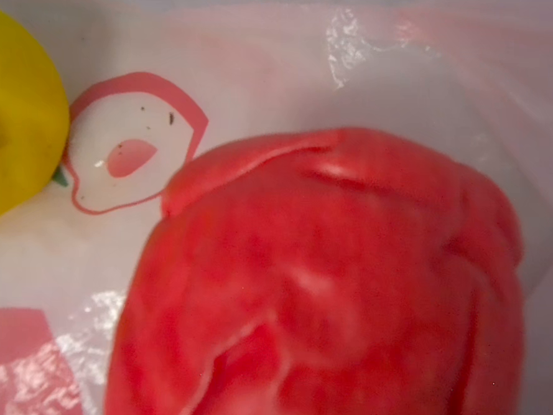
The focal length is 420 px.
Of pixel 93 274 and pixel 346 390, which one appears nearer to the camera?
pixel 346 390

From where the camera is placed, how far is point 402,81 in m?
0.124

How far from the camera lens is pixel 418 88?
123 millimetres

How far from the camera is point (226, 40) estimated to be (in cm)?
13.7

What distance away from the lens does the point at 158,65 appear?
138 mm

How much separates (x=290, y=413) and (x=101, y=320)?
2.88 inches

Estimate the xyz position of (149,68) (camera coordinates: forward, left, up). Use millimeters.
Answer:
(138, 41, 43)

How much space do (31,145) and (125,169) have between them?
26 mm

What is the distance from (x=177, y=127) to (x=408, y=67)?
2.90 inches

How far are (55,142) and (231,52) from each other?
59mm

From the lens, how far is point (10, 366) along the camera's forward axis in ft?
0.390

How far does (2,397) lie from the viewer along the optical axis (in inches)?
4.63

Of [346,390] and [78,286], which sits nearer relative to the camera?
[346,390]

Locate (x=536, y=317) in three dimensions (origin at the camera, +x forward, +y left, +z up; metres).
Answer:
(0.103, -0.065, -0.025)

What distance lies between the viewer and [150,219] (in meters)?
0.122

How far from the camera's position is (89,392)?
0.373ft

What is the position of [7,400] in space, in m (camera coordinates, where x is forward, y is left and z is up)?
(0.117, 0.067, -0.044)

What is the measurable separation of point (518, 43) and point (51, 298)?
153 mm

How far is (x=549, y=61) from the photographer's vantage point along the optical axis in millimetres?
120

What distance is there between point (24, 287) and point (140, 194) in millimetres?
38
